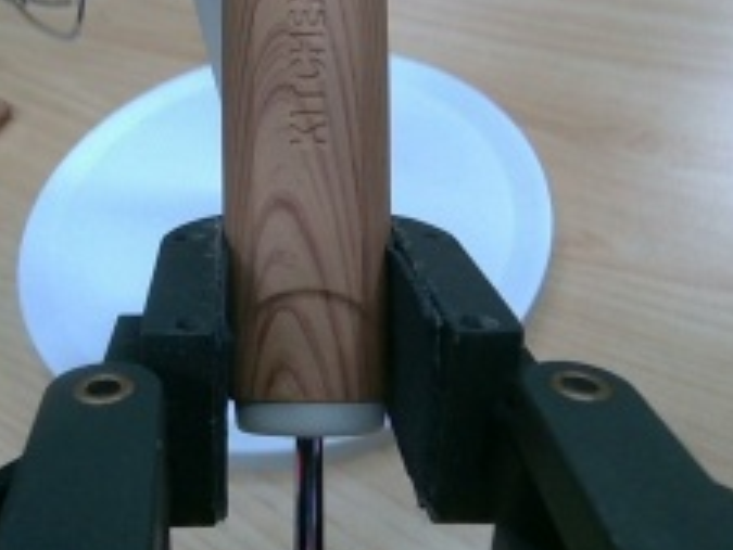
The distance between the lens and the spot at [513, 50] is thirty-five centimetres.
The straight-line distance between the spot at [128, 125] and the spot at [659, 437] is twenty-nine centimetres.
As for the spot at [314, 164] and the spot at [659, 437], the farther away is the spot at [314, 164].
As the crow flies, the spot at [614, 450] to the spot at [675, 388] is eighteen centimetres.
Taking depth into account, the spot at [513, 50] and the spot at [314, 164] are twenty-eight centimetres apart.
